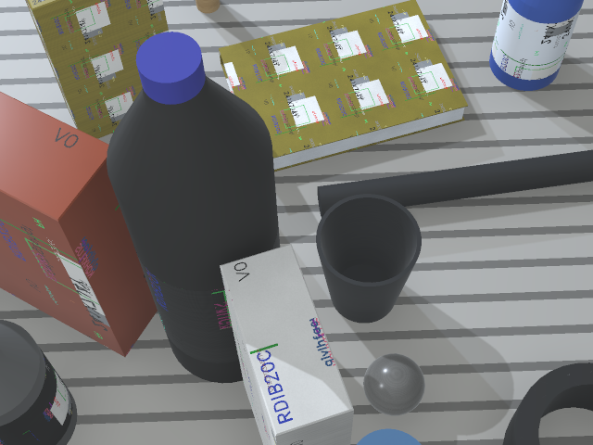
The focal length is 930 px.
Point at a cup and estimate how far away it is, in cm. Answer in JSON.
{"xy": [367, 254], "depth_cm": 70.3}
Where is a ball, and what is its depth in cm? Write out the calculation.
Position in the image: (394, 384)
Edge pixels: (380, 356), (408, 412)
Span in the image = √((408 − 380)² + (412 − 356)²) = 63 px
True span ≈ 4.2 cm
Distance from the camera = focal length × true span ÷ span in the image = 930 × 4.2 ÷ 63 = 62.0 cm
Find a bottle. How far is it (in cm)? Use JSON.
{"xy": [193, 197], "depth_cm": 46.3}
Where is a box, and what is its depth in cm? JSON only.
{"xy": [285, 352], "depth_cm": 48.2}
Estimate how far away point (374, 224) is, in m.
0.67
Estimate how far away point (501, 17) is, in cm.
75.8
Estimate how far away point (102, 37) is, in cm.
68.9
